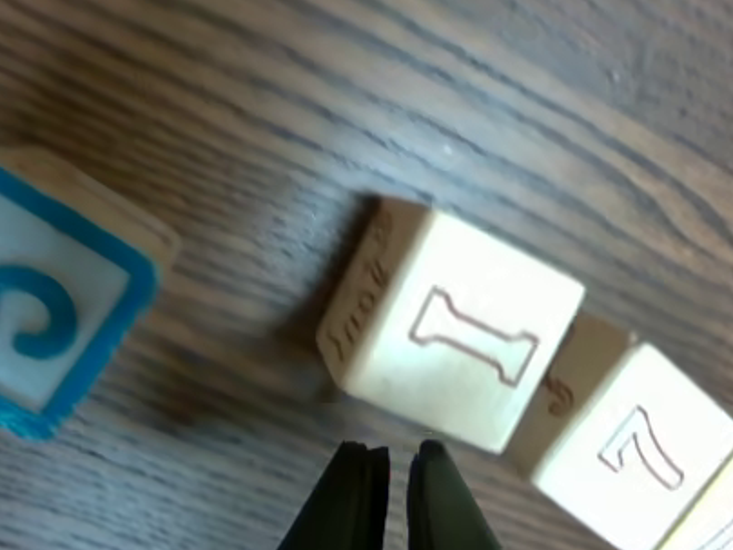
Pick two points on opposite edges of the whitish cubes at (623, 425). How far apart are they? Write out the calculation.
Physical size ≈ 3.0 cm
Endpoints: (561, 508), (671, 363)
Size in pixels = √((671 - 561)² + (508 - 363)²) = 182 px
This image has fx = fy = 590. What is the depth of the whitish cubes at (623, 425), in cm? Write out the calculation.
Depth = focal length · physical size / size in pixels = 590 · 3.0 / 182 = 9.7 cm
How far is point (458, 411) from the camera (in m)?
0.092
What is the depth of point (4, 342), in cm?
7.5
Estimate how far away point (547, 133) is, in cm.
11.8
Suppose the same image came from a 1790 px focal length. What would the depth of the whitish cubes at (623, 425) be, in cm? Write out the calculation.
Depth = focal length · physical size / size in pixels = 1790 · 3.0 / 182 = 29.5 cm
